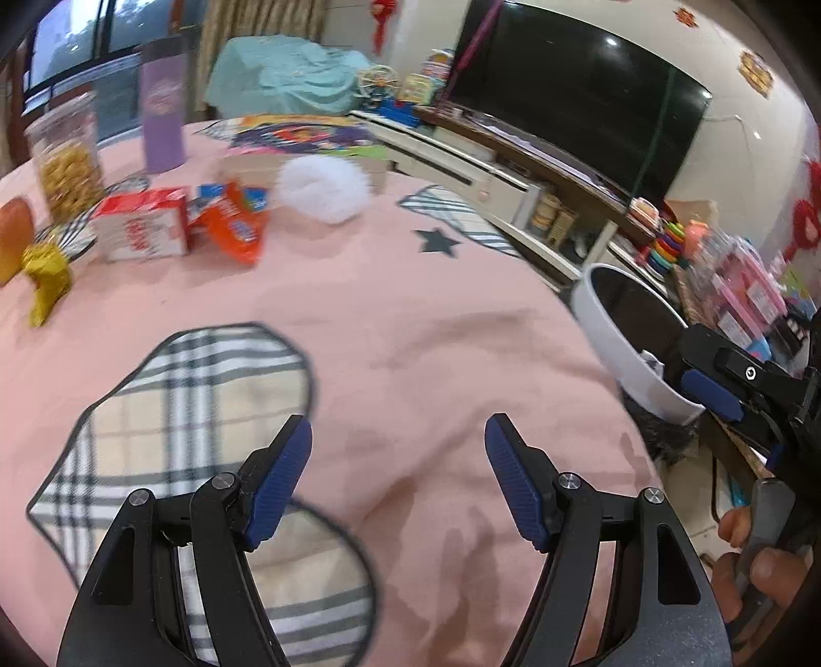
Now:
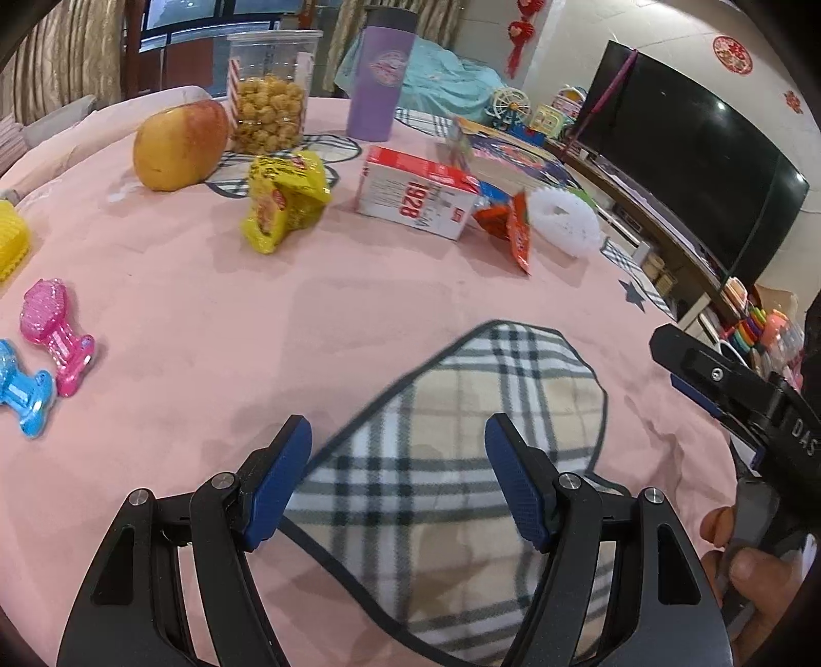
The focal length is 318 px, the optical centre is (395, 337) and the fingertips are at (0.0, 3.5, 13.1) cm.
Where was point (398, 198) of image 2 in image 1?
[125, 238]
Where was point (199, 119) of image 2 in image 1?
[4, 223]
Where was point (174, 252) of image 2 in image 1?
out of view
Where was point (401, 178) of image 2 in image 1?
[118, 220]
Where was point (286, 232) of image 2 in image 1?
[54, 301]
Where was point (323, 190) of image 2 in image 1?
[59, 262]
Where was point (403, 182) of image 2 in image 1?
[121, 223]
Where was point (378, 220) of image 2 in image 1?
[120, 262]
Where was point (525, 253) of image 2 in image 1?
[255, 243]
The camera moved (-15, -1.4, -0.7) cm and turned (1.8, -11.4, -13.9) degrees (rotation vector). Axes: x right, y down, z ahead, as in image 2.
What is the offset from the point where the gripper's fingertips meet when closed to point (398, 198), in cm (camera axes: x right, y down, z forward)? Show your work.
Match in image 1: (125, 238)
Lens distortion: too large to triangulate
Estimated depth ≈ 21.5 cm
Right of the camera ≈ 0.3 cm
Down from the camera ≈ -10.1 cm
From the fingertips = (right, down, depth) - fingertips = (0.3, -10.1, 21.5) - (0.0, 3.5, 13.1) = (0.3, -13.6, 8.4) cm
Between the fingers? no
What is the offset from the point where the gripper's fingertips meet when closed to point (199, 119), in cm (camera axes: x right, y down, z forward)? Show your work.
Match in image 1: (4, 223)
Lens distortion: too large to triangulate
Estimated depth ≈ 17.0 cm
Right of the camera ≈ -15.5 cm
Down from the camera ≈ -17.4 cm
From the fingertips = (right, down, depth) - fingertips = (-15.5, -17.4, 17.0) - (0.0, 3.5, 13.1) = (-15.5, -20.9, 3.9) cm
Between the fingers? no
